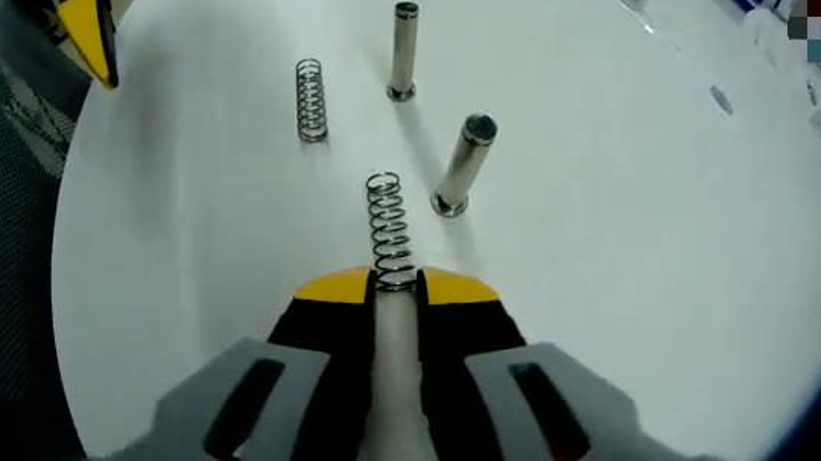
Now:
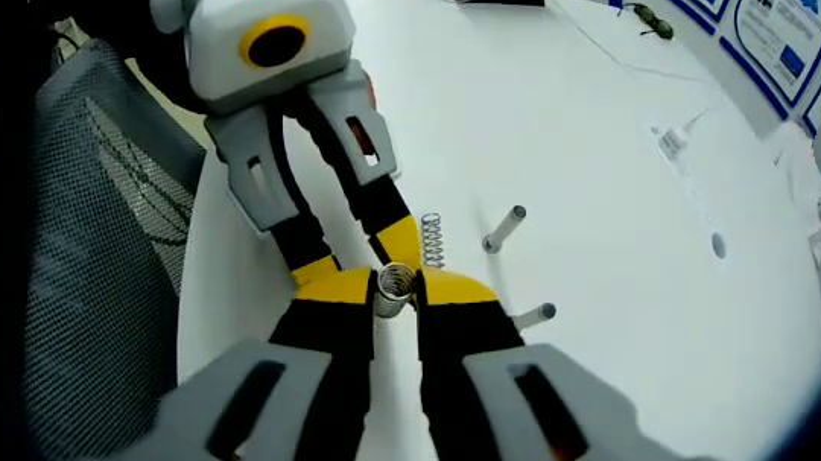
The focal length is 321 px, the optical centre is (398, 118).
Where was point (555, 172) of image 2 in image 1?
[485, 15]
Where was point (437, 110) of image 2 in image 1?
out of view
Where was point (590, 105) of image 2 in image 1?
out of view
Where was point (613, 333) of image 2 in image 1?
[623, 204]
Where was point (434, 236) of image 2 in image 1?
[314, 90]
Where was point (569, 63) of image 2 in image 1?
out of view
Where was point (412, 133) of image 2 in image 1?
[298, 1]
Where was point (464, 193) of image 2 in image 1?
[359, 43]
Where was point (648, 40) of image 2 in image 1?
out of view
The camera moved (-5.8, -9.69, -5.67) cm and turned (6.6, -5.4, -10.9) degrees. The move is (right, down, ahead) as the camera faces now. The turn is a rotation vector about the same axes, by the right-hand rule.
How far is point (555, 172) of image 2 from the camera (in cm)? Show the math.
Match in image 1: (485, 15)
Lens distortion: too large to triangulate
Depth by eye ≈ 30.6 cm
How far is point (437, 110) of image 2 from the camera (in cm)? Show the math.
Match in image 1: out of view, so can't triangulate
Depth by eye ≈ 35.2 cm
